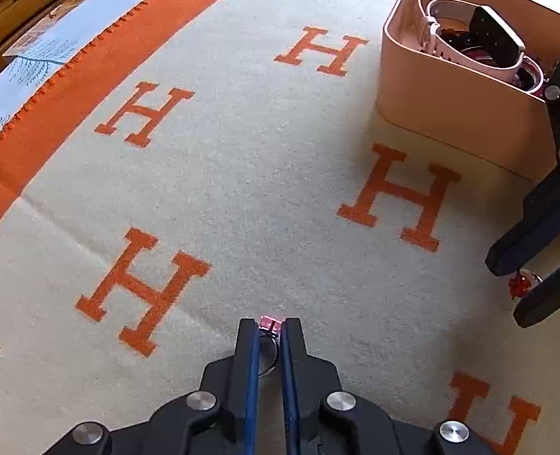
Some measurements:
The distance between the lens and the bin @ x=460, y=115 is 14.7 cm.
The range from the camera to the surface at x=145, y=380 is 12.3 cm.
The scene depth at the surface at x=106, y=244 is 15.2 cm.
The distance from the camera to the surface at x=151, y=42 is 22.9 cm.
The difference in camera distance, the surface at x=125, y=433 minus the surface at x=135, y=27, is -17.8 cm.
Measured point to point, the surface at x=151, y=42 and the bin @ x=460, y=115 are 21.0 cm apart.
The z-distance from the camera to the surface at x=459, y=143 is 16.1 cm.
